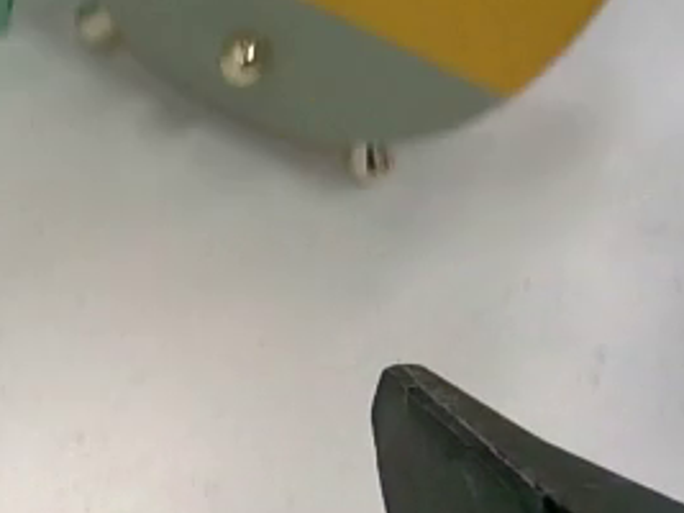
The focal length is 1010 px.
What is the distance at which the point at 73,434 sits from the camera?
15.16 inches

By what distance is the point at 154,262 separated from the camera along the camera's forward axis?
0.45 meters

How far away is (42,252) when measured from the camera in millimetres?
425

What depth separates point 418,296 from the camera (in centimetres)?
49.9

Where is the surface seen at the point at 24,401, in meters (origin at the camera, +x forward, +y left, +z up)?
(0.384, 0.125, -0.058)

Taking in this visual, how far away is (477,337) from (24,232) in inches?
8.65

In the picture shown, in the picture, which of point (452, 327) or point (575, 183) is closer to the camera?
point (452, 327)

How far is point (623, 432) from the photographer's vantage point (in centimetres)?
50.4

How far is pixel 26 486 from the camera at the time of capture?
1.198ft

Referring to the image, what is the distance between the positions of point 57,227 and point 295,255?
0.375ft

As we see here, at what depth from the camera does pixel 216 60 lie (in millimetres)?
471

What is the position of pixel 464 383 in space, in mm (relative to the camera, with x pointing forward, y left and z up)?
(481, -54, -58)

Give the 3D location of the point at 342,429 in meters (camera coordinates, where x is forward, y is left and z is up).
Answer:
(0.439, 0.001, -0.074)

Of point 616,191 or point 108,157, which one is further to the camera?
point 616,191

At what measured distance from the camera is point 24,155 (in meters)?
0.45

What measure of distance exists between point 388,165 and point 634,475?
188mm

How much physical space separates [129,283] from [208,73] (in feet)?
0.37

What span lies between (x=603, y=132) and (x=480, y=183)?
0.11 meters

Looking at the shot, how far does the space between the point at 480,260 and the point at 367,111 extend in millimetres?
104

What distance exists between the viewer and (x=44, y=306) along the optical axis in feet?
1.35
